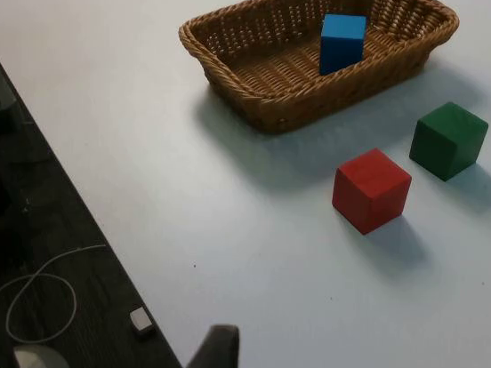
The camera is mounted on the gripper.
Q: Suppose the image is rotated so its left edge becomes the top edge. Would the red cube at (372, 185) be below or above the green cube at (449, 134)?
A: Above
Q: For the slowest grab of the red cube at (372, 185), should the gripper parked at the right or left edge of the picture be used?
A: Left
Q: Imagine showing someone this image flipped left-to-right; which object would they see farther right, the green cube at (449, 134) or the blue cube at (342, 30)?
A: The blue cube
